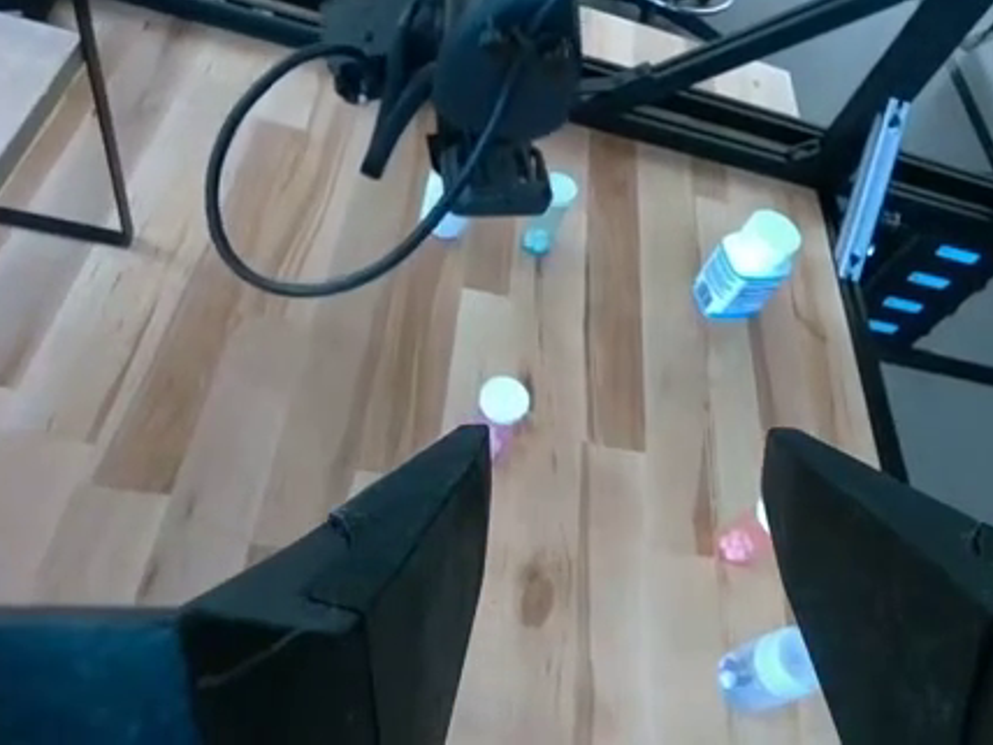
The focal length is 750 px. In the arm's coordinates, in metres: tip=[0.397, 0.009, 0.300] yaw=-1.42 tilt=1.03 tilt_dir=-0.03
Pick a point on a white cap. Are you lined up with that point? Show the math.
White cap: pixel (504, 393)
Going straight down, the gripper lands: below the image
Error right in the image ≈ 0.024 m
Error up in the image ≈ 0.170 m
Image right, in the arm's axes = (cos(yaw), sin(yaw)) = (cos(-1.42), sin(-1.42)) = (0.150, -0.989)
Image up, in the arm's axes = (-sin(yaw), cos(yaw)) = (0.989, 0.150)
Move = error right × image right + error up × image up = 0.024 × (0.150, -0.989) + 0.170 × (0.989, 0.150) = (0.172, 0.002) m
New position = tip + move = (0.397, 0.009) + (0.172, 0.002) = (0.569, 0.011) m
Length of the move = √(0.172² + 0.002²) = 0.172 m
Lined up (within 0.02 m)? 0.172 ≥ 0.02, so no
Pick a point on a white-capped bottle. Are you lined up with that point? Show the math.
White-capped bottle: pixel (750, 261)
Going straight down, the gripper lands: below the image
Error right in the image ≈ 0.189 m
Error up in the image ≈ 0.306 m
Image right, in the arm's axes = (cos(yaw), sin(yaw)) = (cos(-1.42), sin(-1.42)) = (0.150, -0.989)
Image up, in the arm's axes = (-sin(yaw), cos(yaw)) = (0.989, 0.150)
Move = error right × image right + error up × image up = 0.189 × (0.150, -0.989) + 0.306 × (0.989, 0.150) = (0.331, -0.141) m
New position = tip + move = (0.397, 0.009) + (0.331, -0.141) = (0.728, -0.132) m
Length of the move = √(0.331² + (-0.141)²) = 0.360 m
Lined up (within 0.02 m)? 0.360 ≥ 0.02, so no
